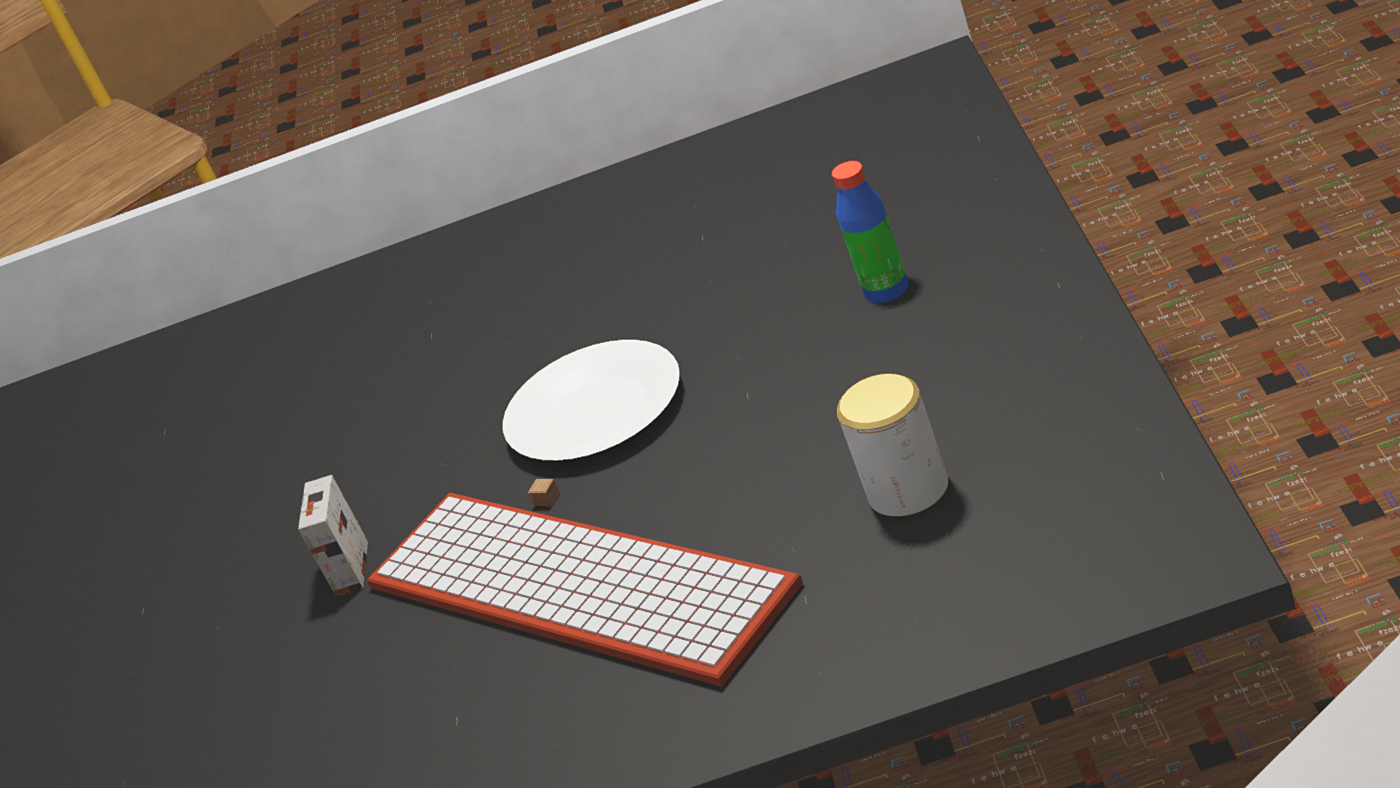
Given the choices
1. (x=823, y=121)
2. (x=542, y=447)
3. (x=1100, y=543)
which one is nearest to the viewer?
(x=1100, y=543)

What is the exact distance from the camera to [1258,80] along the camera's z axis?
378.3cm

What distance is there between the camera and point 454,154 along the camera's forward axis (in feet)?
8.709

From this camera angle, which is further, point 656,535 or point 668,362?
point 668,362

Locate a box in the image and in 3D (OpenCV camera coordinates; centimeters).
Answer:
(333,535), at (-34.7, 13.4, 205.9)

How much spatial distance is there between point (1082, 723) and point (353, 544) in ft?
3.485

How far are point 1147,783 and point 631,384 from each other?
873 millimetres

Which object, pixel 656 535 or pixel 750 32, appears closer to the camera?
pixel 656 535

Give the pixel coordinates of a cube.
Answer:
(544, 492)

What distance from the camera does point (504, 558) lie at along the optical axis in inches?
80.12

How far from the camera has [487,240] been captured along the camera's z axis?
256.7cm

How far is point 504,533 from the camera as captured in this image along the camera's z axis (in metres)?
2.066

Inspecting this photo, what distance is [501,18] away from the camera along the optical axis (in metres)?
5.033

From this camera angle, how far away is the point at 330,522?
206.0cm

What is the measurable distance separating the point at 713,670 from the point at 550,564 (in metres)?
0.247

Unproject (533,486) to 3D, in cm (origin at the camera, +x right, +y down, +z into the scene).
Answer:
(-16.1, 9.0, 210.6)

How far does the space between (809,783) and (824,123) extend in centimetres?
86.1

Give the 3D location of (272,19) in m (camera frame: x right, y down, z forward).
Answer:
(-1.067, -0.935, 5.424)

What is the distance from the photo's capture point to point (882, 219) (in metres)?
2.154
